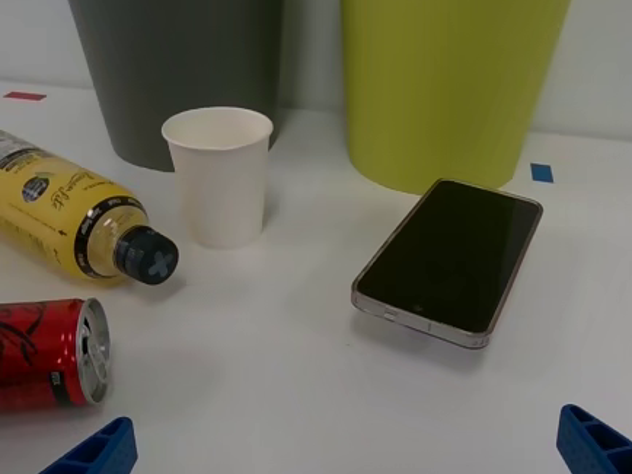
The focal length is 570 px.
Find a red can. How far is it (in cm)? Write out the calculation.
Pixel: (42, 352)
Endpoints: (55, 301), (55, 404)
Span in the image = 404 - 301 = 103 px
True span ≈ 5.0 cm
Depth = focal length * true span / span in the image = 570 * 5.0 / 103 = 27.7 cm
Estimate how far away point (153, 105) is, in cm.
46.8
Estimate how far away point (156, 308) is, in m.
0.35
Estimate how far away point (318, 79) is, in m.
0.62
